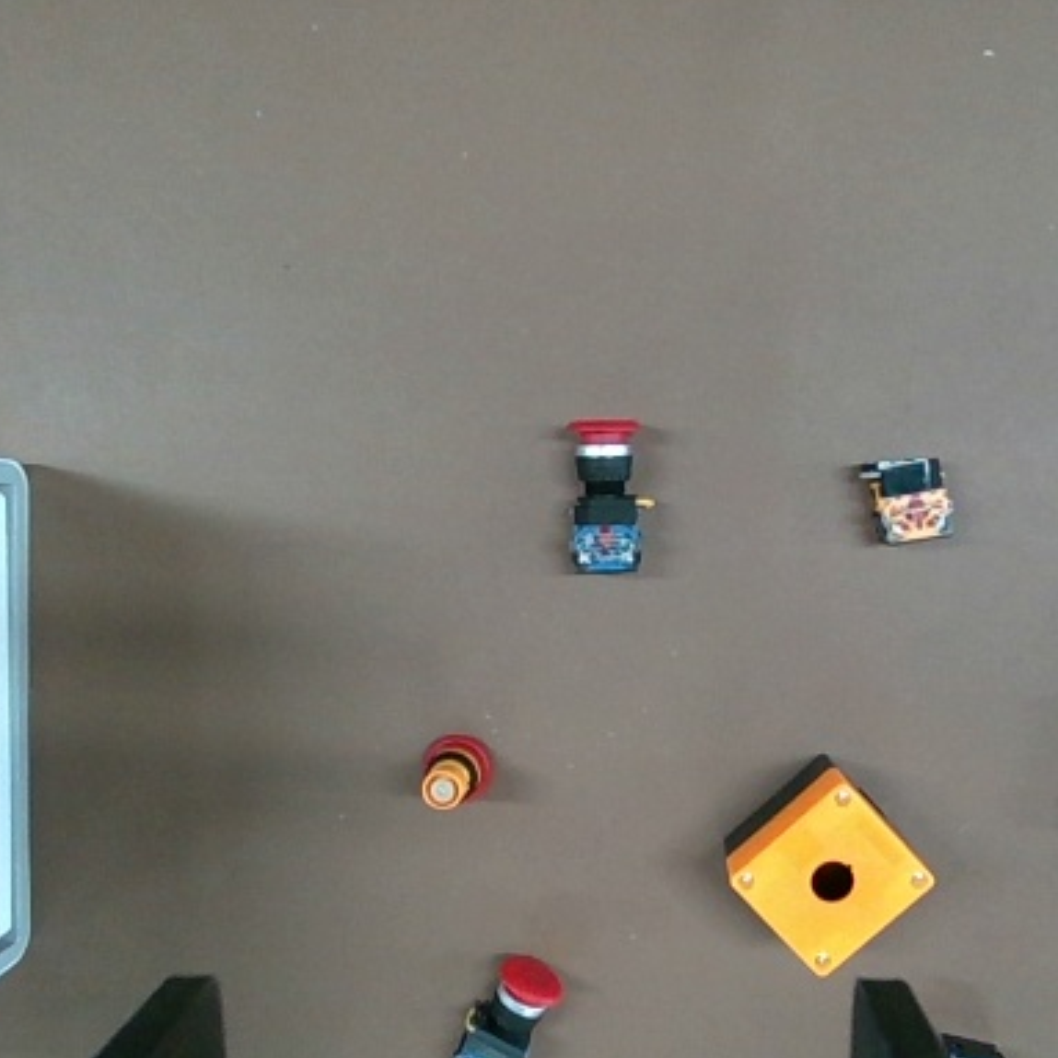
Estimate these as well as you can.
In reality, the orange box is 8 centimetres wide.
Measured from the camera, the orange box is 55 centimetres away.
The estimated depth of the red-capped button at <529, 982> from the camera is 59 centimetres.
